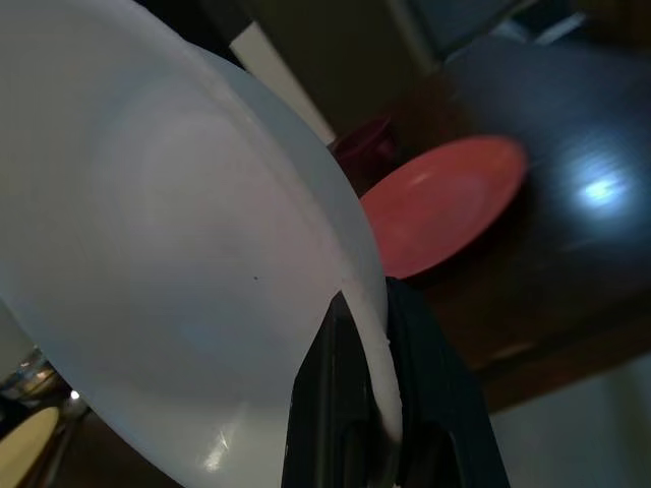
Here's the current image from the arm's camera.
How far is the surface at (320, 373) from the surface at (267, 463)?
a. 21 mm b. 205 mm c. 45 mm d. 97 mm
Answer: d. 97 mm
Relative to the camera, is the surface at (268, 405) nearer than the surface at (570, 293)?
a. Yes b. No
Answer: a. Yes
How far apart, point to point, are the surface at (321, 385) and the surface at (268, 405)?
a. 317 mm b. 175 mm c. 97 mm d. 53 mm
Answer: c. 97 mm
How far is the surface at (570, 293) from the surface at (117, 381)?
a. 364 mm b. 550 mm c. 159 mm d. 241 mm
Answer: d. 241 mm
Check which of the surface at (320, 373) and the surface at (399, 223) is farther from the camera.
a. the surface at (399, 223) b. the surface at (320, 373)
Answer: a. the surface at (399, 223)
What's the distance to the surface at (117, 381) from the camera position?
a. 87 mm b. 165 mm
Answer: b. 165 mm
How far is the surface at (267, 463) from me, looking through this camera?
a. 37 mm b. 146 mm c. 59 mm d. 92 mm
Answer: b. 146 mm
